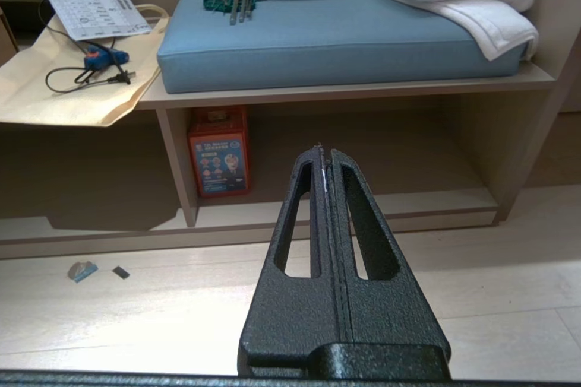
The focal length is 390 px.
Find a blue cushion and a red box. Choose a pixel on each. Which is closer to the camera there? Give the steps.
Blue cushion: at (328, 35), depth ≈ 71.7 cm
Red box: at (217, 135), depth ≈ 91.3 cm
Depths: 71.7 < 91.3
Closer: blue cushion
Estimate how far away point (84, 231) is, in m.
0.934
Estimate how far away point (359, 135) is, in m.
1.214
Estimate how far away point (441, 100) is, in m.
1.254
